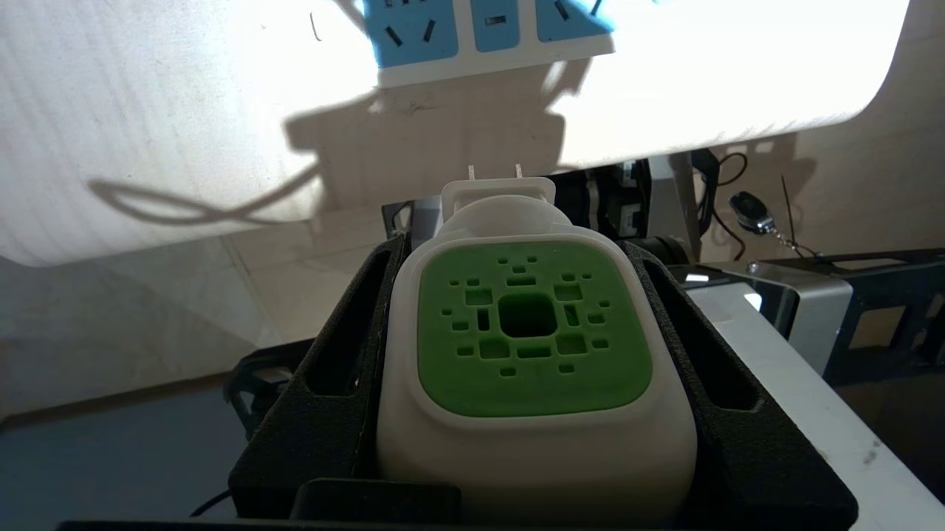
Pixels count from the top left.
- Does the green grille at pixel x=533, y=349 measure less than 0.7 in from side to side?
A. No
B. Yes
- A
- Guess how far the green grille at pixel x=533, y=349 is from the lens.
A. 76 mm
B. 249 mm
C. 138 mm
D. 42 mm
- A
